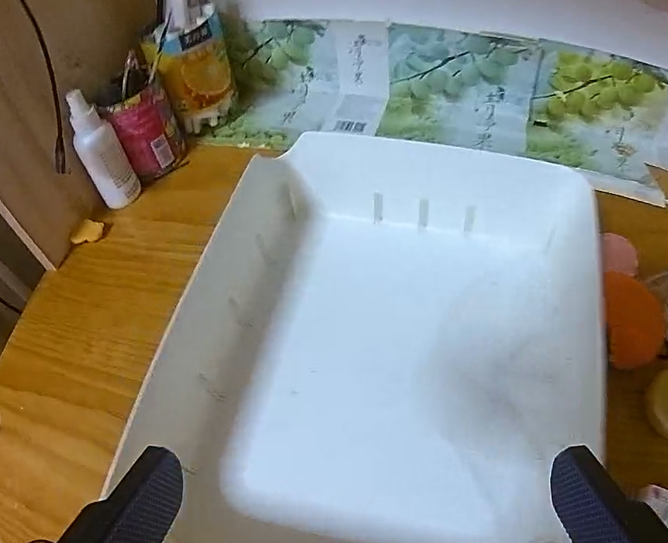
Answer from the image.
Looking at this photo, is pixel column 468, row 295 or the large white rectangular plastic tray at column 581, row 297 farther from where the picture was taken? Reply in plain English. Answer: Of pixel column 468, row 295 and the large white rectangular plastic tray at column 581, row 297, the one sitting further away is pixel column 468, row 295.
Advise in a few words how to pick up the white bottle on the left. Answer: Grip its body gently, keeping it upright.
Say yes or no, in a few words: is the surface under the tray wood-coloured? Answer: Yes, it looks like wood.
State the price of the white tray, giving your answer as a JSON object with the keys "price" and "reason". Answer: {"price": null, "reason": "The photo doesn't show what the tray cost."}
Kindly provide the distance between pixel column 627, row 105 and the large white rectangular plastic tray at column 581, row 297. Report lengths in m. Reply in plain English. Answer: As the crow flies, pixel column 627, row 105 to the large white rectangular plastic tray at column 581, row 297 is 0.302 m.
